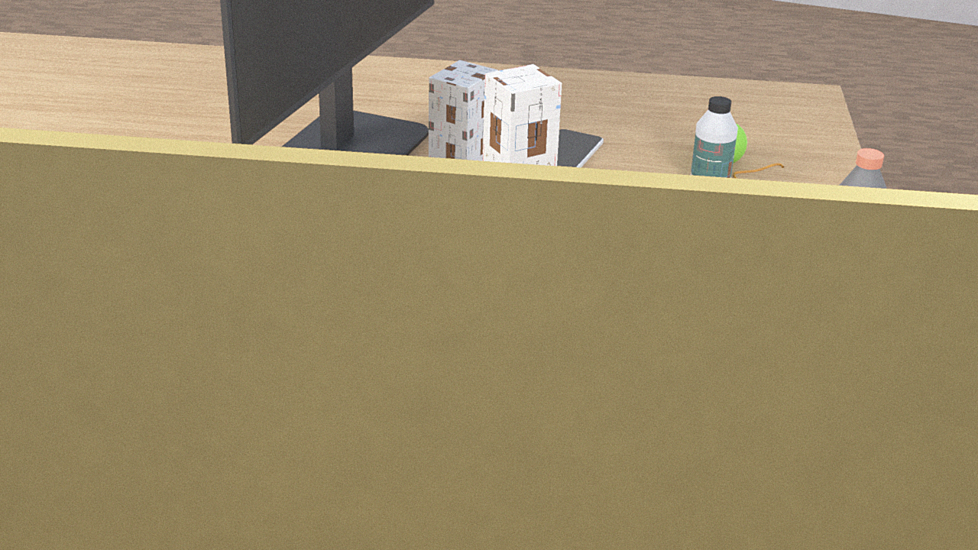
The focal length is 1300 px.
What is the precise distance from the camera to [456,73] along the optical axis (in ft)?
5.818

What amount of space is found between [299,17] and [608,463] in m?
0.922

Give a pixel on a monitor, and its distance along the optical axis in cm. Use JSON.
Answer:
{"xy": [309, 63], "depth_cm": 168.2}

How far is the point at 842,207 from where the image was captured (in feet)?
2.545

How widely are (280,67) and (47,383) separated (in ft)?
2.563

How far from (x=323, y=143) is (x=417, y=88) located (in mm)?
276

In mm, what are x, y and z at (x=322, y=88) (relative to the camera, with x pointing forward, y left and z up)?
(1731, 222, 248)

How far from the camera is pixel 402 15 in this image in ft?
6.322

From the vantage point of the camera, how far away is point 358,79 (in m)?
2.084

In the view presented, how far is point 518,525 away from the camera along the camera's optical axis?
3.048ft

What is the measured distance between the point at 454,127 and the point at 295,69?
0.243 meters

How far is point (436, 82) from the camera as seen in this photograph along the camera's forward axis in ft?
5.765

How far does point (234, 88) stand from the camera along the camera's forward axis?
151.9 cm

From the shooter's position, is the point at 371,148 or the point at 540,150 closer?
the point at 540,150

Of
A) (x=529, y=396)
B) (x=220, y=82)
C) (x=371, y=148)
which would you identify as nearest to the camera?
(x=529, y=396)

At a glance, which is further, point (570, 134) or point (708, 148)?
point (570, 134)

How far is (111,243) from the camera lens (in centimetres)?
84.1

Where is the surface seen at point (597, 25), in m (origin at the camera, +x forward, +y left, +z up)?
(4.155, -0.347, 0.795)
